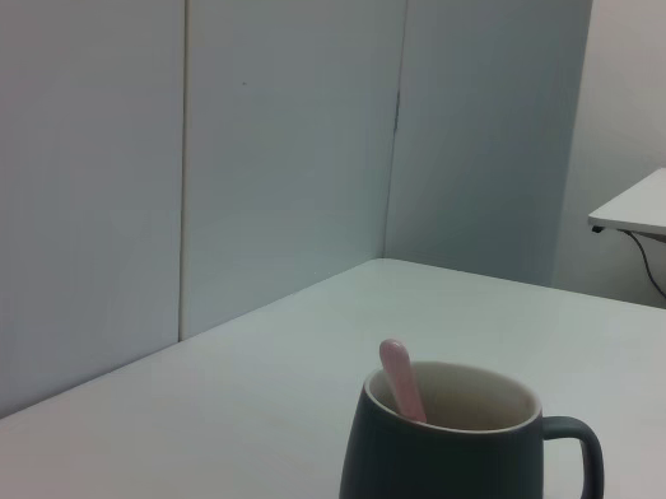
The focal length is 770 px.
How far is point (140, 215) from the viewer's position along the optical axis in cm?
56.0

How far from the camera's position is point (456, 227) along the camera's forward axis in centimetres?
103.9

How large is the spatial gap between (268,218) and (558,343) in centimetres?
27.9

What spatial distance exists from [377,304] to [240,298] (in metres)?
0.149

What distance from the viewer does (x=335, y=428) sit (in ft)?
1.635

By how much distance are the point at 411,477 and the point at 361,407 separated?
0.132 ft

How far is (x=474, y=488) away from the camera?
1.043 feet

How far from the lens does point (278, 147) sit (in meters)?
0.695

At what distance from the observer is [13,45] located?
1.459 ft

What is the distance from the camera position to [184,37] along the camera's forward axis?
56.4 cm

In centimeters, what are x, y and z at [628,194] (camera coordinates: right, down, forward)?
(68.1, -12.7, 183.6)

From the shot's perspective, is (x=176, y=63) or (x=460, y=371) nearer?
(x=460, y=371)

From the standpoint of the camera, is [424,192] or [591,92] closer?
[424,192]

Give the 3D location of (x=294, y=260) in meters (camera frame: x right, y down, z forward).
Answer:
(-0.037, 0.011, 0.758)

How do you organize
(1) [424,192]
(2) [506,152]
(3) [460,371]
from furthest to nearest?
1. (2) [506,152]
2. (1) [424,192]
3. (3) [460,371]

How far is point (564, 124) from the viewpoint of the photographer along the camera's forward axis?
3.761 ft

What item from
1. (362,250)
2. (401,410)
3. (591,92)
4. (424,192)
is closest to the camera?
(401,410)

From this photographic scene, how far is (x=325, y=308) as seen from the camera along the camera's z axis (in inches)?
29.20

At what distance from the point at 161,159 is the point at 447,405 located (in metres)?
0.294

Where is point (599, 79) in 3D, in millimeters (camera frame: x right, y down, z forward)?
(776, -497, 2335)

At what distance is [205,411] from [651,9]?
212.1 centimetres

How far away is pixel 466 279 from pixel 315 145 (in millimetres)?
250

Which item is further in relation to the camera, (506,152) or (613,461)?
(506,152)
